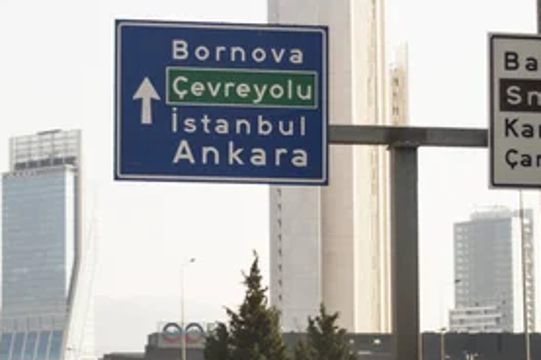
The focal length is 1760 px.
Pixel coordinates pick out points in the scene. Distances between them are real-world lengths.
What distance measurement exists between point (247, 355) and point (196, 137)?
55.2 meters

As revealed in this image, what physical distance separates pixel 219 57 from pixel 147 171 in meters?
1.98

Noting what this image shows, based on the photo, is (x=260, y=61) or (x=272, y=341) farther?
(x=272, y=341)

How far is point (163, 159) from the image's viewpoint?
24.7m

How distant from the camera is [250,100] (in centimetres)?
2519

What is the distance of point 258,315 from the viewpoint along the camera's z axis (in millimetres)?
79189

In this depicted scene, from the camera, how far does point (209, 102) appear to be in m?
25.0

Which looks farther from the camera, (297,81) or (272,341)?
(272,341)

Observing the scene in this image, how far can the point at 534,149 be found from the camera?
82.9ft

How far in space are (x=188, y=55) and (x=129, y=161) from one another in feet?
5.83

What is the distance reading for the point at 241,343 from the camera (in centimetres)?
7955

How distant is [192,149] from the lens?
24.8 m

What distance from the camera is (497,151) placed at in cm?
2528

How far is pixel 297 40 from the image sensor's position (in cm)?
2568

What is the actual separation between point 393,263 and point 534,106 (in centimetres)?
311

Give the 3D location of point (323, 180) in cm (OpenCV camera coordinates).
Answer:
(75, 1, 2517)

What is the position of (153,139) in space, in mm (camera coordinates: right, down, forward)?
(-1649, -564, 24723)

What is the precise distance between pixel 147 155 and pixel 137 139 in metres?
0.26

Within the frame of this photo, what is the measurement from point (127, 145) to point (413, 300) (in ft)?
16.0

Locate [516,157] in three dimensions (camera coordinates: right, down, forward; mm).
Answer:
(3505, -317, 25241)

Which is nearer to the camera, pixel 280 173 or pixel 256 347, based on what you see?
pixel 280 173
